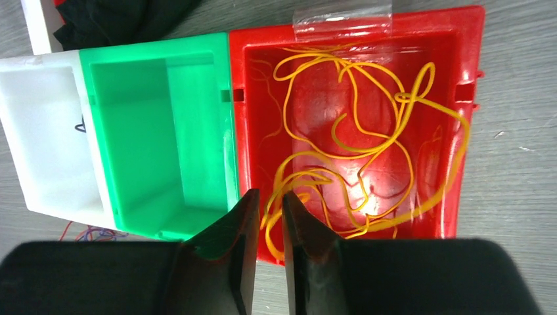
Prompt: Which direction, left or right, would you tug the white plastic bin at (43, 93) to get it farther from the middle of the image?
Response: Left

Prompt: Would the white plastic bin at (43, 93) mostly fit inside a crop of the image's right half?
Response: No

